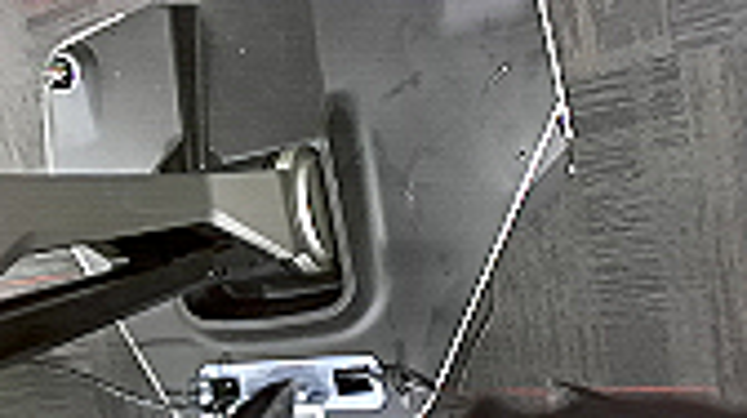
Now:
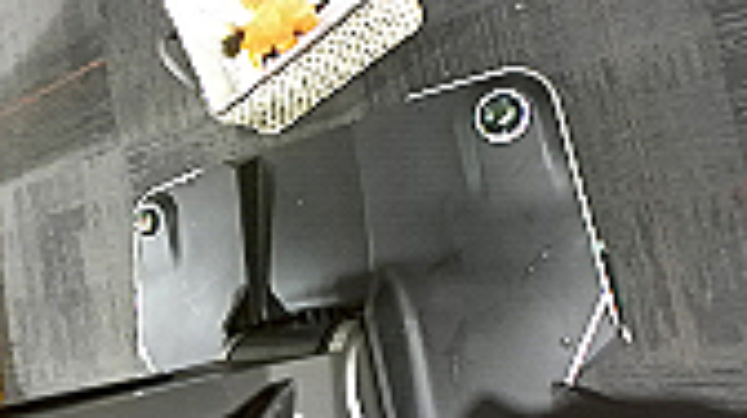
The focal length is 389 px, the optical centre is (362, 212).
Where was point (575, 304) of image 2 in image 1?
[532, 115]
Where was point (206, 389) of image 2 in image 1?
[136, 188]
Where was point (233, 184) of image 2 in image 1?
[165, 26]
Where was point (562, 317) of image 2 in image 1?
[518, 129]
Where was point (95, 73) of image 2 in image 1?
out of view
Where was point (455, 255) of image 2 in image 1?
[413, 78]
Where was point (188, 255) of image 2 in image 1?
[111, 112]
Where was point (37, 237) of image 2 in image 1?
out of view
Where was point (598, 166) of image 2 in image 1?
hidden
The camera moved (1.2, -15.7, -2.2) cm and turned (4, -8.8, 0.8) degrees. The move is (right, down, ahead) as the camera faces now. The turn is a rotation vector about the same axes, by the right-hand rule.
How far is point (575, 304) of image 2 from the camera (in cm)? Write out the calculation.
Same point in image 1: (532, 115)
Lens distortion: small
Without the rotation = (532, 115) rotated by (-4, 8.8, -0.8) degrees = (604, 134)
Shift in y = 134 − 304 = -170 px
Pixels from centre = 134 − 212 = -78 px
Depth = (focal length × move down − pixels from centre × move ahead) / shift = (389 × (-15.7) − (-78) × (-2.2)) / (-170) = (-6107.3 − 171.6) / (-170) = -6278.9 / (-170) = 36.9 cm
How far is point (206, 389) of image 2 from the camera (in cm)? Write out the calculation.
Same point in image 1: (136, 188)
Lens distortion: small
Without the rotation = (136, 188) rotated by (-4, 8.8, -0.8) degrees = (210, 219)
Shift in y = 219 − 389 = -170 px
Pixels from centre = 219 − 212 = 7 px
Depth = (focal length × move down − pixels from centre × move ahead) / shift = (389 × (-15.7) − 7 × (-2.2)) / (-170) = (-6107.3 − (-15.4)) / (-170) = -6091.9 / (-170) = 35.8 cm
